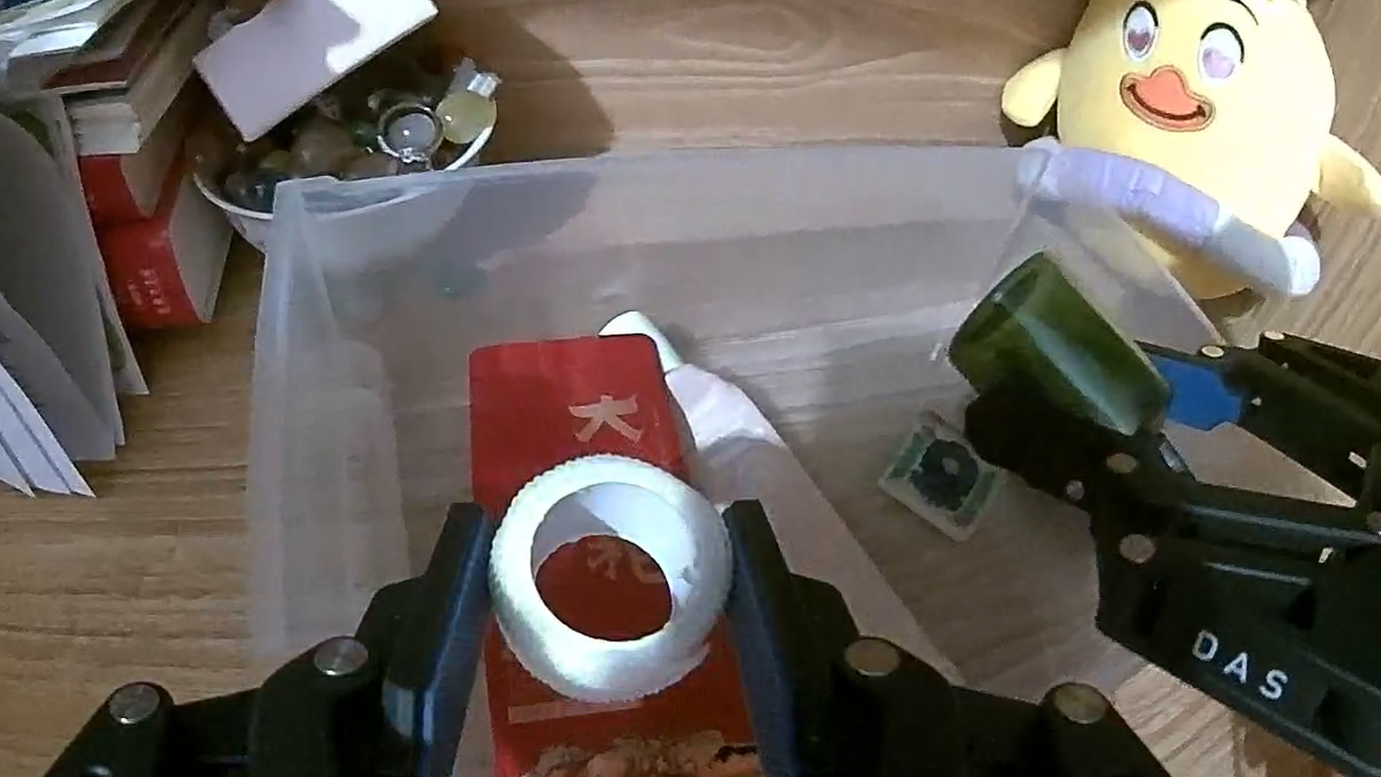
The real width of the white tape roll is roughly 3.7 cm.
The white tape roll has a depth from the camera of 11.6 cm.
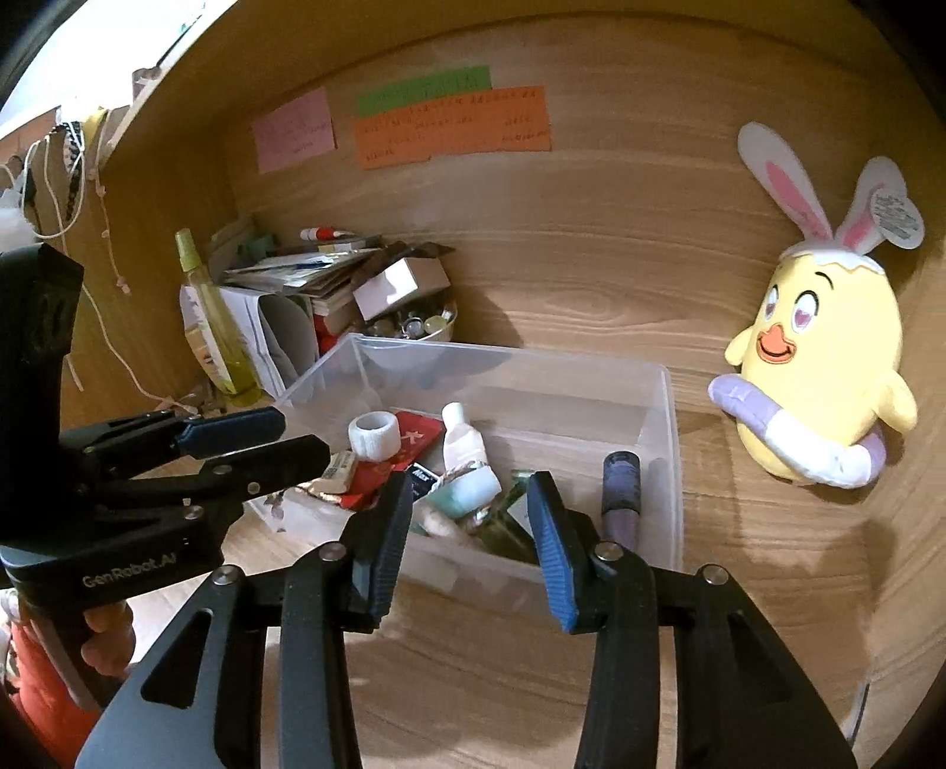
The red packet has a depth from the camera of 30.0 cm.
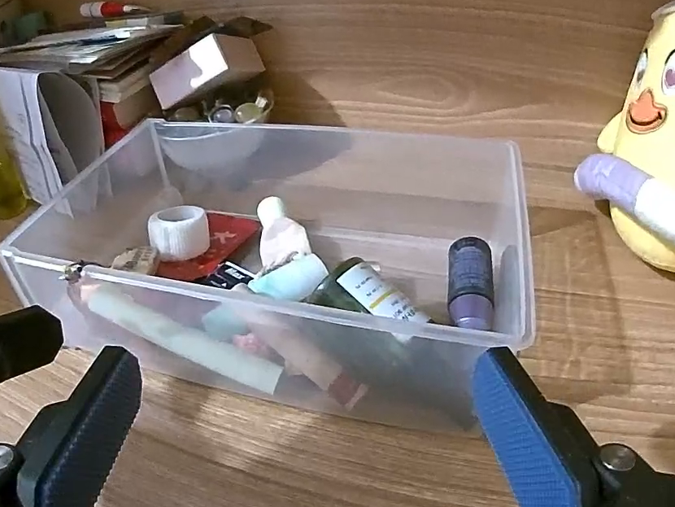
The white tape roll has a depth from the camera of 30.2 cm.
